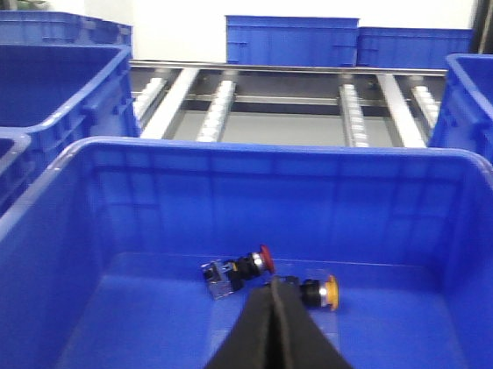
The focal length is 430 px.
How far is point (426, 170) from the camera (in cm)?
45.7
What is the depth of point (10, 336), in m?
0.349
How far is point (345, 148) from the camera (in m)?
0.456
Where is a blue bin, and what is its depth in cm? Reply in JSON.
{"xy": [260, 39], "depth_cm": 142.0}
